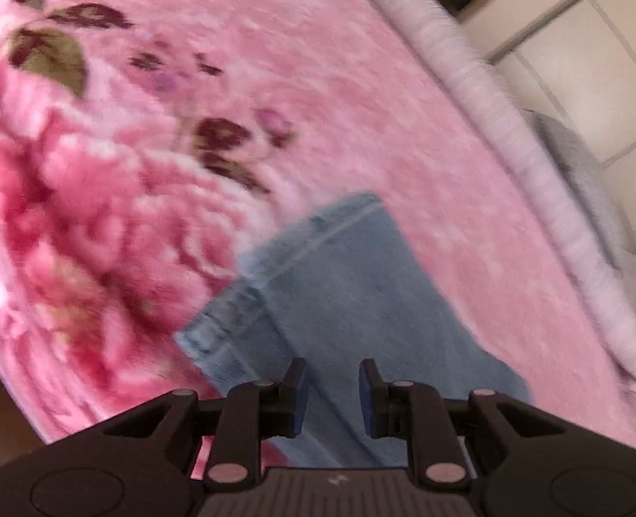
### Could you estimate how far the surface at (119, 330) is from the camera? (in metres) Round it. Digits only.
0.14

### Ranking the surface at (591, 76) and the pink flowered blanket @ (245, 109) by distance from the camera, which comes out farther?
surface at (591, 76)

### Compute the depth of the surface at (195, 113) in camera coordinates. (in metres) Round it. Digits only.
0.23

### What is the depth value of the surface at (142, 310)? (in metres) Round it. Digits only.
0.15

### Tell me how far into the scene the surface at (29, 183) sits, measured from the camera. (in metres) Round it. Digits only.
0.14

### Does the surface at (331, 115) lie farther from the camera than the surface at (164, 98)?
Yes.

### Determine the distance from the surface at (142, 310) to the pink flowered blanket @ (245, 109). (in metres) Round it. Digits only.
0.18

